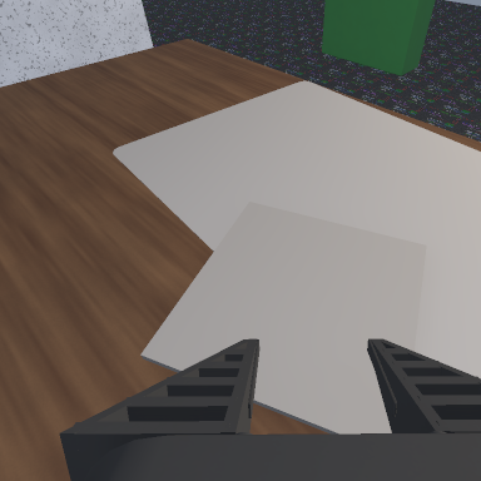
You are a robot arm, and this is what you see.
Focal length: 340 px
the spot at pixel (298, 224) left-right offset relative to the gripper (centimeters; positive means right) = -0.2
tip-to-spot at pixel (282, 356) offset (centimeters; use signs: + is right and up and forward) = [-1.1, -1.8, 1.9]
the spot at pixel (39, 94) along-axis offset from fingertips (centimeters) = 25.5
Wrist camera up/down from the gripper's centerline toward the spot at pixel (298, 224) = up
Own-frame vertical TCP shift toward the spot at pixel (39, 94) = up
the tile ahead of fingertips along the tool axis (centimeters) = 3.7
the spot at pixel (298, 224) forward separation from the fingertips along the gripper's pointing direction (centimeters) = 8.8
